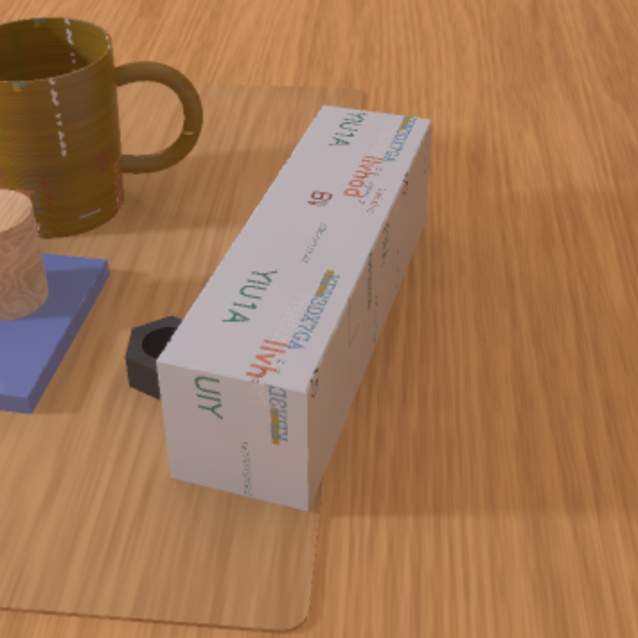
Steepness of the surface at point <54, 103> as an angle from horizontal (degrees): 89
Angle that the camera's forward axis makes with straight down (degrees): 51
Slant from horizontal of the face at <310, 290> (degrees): 0
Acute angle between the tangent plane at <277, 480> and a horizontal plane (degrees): 90
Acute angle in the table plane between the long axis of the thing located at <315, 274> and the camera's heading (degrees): 17
